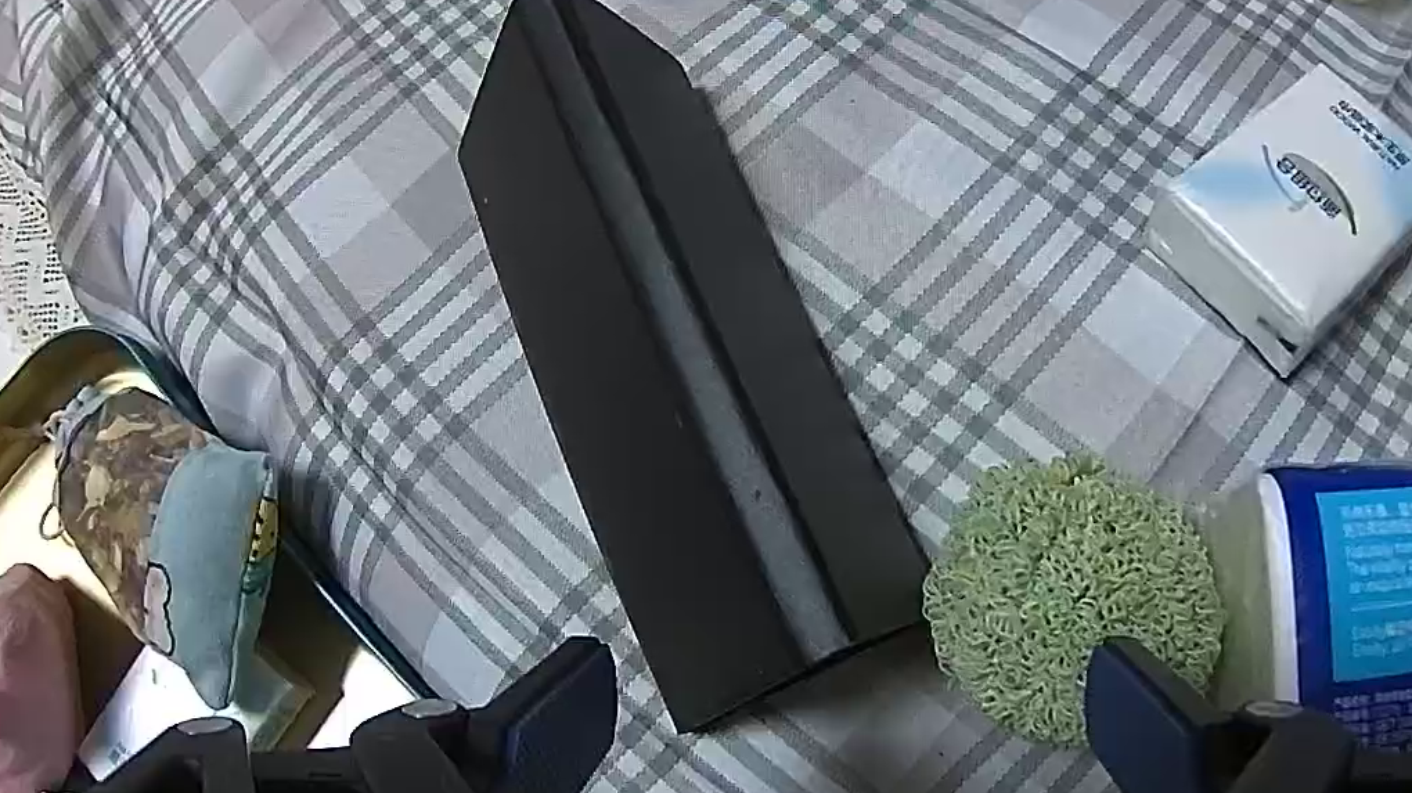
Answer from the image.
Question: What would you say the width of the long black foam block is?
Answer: 6.5 cm

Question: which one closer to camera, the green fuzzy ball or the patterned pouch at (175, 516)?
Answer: the green fuzzy ball

